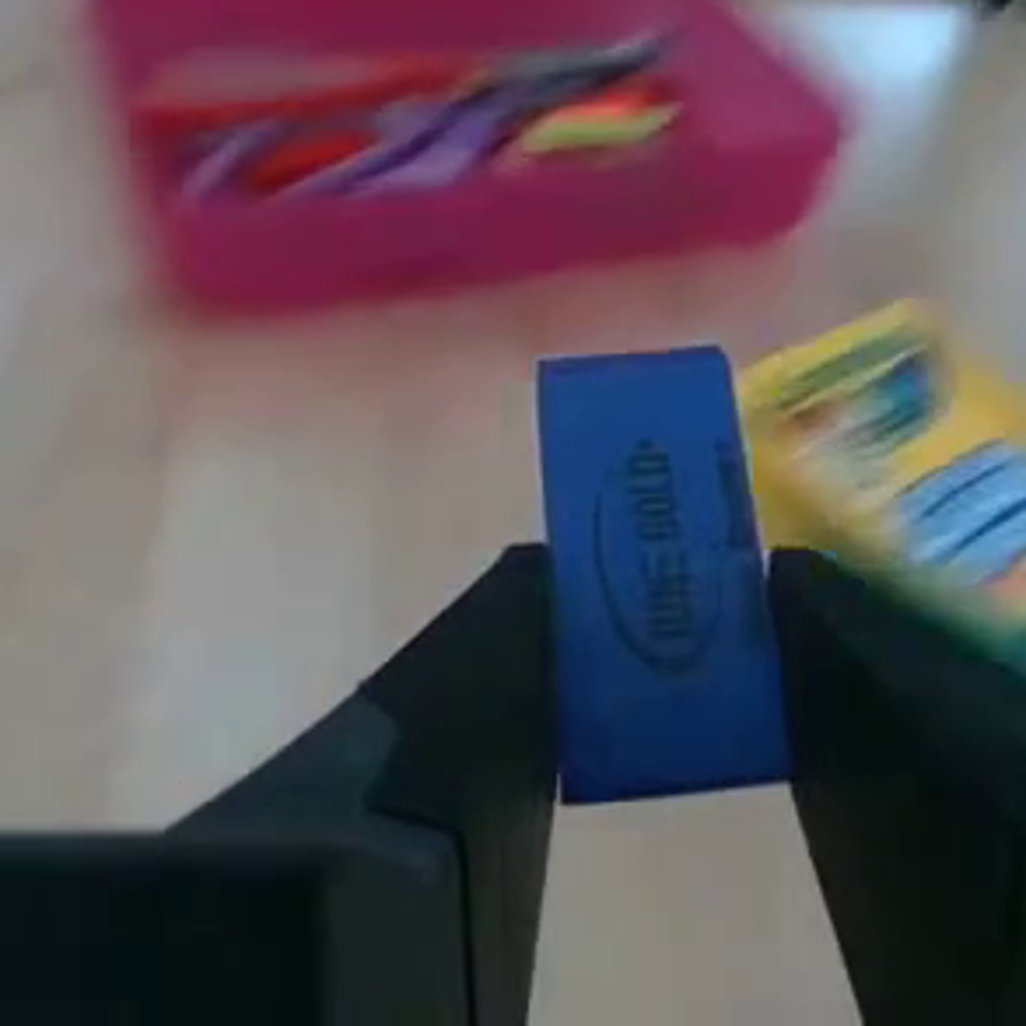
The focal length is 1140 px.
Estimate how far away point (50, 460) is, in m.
0.26
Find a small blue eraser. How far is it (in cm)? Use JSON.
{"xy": [656, 579], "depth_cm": 10.9}
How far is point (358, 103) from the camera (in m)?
0.34
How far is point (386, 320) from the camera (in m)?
0.31
